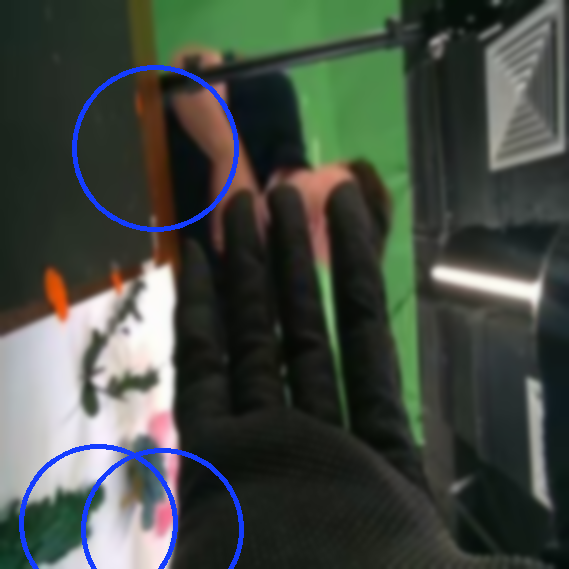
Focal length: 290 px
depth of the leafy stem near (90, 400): 0.2 m
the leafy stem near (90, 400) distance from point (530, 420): 2.1 m
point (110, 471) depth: 0.2 m
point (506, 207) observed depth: 1.7 m
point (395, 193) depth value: 1.4 m
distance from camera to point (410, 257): 1.4 m
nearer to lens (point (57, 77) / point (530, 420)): Point (57, 77)
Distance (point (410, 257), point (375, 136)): 0.4 m
